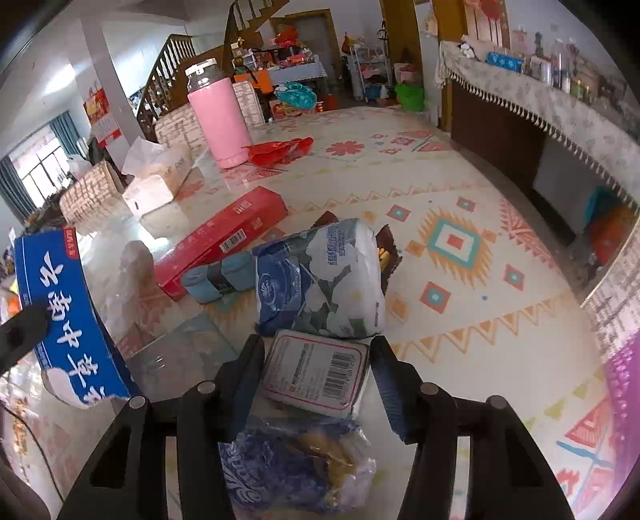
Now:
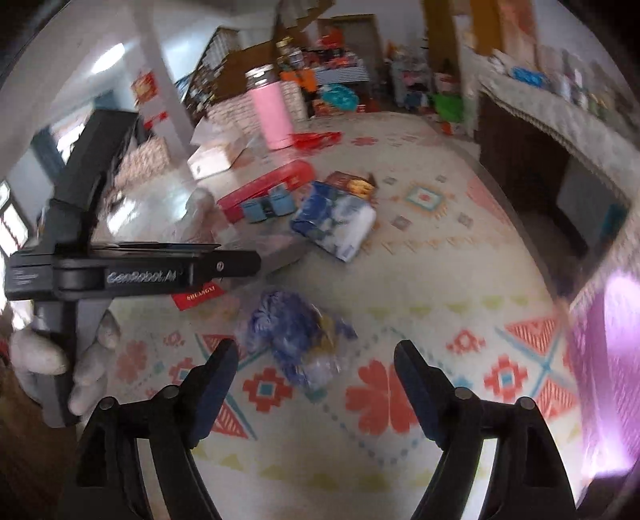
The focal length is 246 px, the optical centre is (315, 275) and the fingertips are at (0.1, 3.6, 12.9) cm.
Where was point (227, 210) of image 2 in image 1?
[164, 287]
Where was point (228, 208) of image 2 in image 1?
[165, 283]
